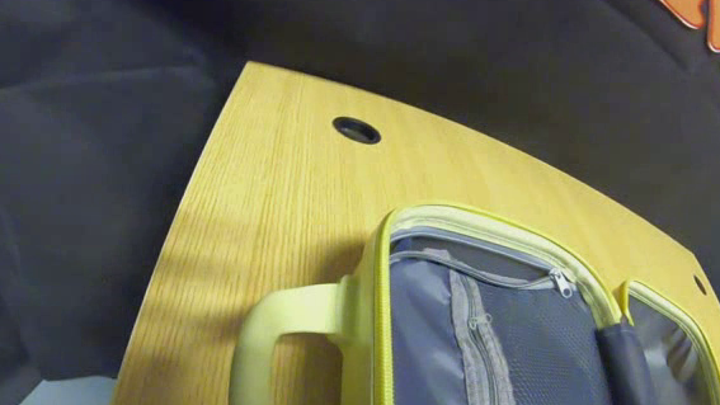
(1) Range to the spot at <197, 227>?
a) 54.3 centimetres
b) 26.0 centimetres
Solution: b
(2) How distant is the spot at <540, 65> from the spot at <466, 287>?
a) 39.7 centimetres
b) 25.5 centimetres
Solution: a
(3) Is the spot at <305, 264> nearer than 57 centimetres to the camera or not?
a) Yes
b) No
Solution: a
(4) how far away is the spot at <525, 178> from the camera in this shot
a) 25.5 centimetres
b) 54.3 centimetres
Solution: b
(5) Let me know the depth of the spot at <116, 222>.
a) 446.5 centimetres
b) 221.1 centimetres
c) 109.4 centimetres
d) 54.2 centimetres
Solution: d
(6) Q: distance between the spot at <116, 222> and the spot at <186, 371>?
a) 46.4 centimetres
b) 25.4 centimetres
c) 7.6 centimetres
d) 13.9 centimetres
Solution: a
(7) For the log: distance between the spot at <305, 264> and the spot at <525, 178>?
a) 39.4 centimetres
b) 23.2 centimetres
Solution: a
